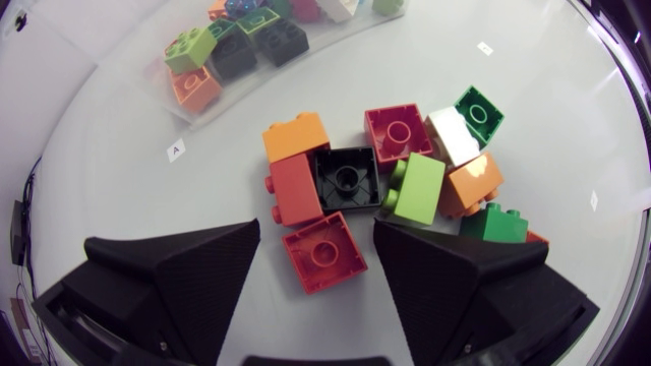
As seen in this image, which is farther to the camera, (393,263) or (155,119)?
(155,119)

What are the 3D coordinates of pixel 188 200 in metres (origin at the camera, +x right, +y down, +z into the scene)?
(-0.091, 0.025, 0.147)

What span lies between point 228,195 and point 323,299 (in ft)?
0.290

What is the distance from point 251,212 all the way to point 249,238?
4.6 centimetres

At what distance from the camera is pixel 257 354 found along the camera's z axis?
0.349 feet

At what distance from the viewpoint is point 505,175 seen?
4.74 inches

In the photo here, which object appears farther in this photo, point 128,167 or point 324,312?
point 128,167

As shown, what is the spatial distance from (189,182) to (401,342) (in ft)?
0.581

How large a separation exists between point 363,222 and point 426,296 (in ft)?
0.229

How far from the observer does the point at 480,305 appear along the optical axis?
3.3 centimetres

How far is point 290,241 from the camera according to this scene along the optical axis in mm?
109

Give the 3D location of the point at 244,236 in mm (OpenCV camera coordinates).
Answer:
(-29, 29, 88)

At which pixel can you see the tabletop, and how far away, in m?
(133, 193), 0.157 m

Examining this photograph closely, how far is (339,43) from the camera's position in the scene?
174 mm

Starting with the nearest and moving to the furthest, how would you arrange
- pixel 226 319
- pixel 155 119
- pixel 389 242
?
pixel 226 319
pixel 389 242
pixel 155 119

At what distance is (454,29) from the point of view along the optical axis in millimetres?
167

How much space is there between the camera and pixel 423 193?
0.097 m

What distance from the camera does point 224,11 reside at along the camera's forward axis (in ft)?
0.314
